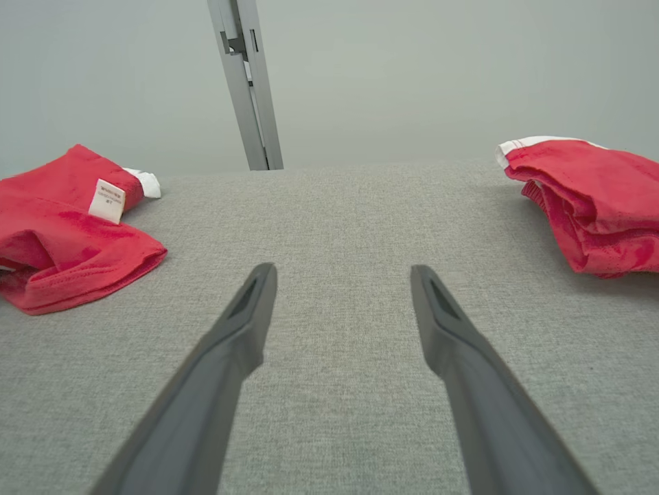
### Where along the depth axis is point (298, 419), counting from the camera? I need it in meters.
Approximately 0.170 m.

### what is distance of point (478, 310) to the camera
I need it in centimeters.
Approximately 21.2 cm.

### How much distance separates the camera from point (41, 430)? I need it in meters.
Approximately 0.174 m.

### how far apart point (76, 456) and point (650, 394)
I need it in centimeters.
Approximately 29.1 cm.

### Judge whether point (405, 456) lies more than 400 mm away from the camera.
No.

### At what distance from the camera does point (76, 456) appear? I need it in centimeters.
Approximately 16.4 cm.

